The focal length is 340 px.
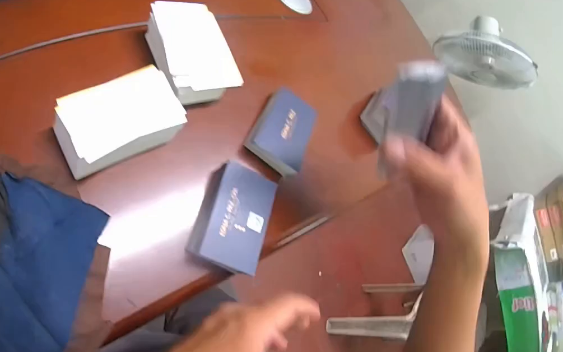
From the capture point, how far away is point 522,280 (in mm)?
1047

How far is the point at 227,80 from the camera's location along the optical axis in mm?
301

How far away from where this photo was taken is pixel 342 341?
127.5 centimetres

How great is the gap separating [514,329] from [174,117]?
1517 millimetres

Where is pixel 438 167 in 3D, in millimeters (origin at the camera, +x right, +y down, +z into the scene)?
(119, -12, 241)

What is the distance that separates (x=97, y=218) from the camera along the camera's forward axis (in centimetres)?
23.3

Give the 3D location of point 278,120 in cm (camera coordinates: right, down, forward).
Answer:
(-0.2, -5.6, 34.8)

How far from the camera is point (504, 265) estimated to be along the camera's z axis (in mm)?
1095

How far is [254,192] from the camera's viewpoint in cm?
30.0

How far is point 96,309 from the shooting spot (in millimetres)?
216

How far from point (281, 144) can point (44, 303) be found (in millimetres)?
250

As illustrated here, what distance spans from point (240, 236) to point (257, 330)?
0.273ft

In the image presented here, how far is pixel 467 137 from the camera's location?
26.3 cm

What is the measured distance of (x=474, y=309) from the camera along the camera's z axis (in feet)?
0.918

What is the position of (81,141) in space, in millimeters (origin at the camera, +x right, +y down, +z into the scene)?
(-134, -29, 205)
